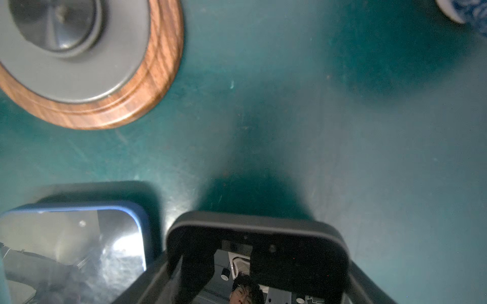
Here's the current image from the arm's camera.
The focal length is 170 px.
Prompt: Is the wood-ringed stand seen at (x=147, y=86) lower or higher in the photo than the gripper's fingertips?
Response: In the photo, the wood-ringed stand seen at (x=147, y=86) appears higher than the gripper's fingertips.

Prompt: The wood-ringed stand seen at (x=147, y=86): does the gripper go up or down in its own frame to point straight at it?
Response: For pointing at the wood-ringed stand seen at (x=147, y=86), the required vertical shift in gripper coordinates is up.

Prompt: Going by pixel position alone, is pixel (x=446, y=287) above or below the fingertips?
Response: In the shot, pixel (x=446, y=287) is below the fingertips.

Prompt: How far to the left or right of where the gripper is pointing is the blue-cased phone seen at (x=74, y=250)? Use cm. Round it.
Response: Roughly 9 centimetres left for the blue-cased phone seen at (x=74, y=250).

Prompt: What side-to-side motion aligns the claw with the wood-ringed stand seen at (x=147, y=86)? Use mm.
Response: Probably 49 millimetres left.

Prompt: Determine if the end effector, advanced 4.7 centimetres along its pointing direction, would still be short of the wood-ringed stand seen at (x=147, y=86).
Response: no

